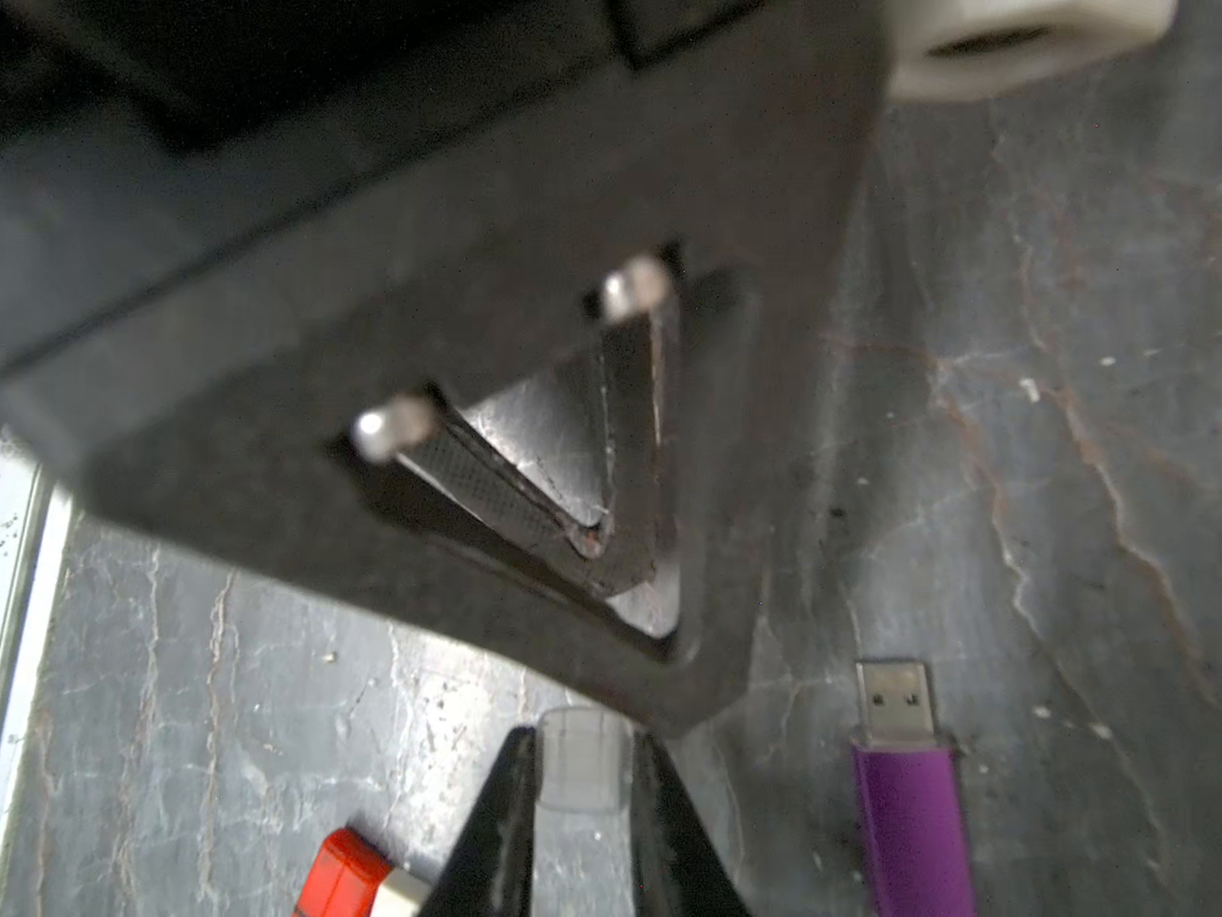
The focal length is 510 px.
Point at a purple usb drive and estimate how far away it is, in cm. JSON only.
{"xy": [904, 769], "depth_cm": 9.8}
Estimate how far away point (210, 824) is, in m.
0.142
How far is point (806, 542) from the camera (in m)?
0.113
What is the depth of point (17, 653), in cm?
16.6
